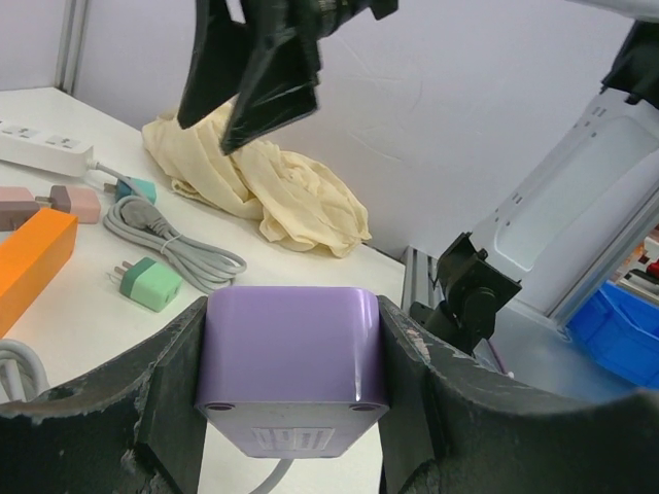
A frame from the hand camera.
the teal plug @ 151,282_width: 0.044 m
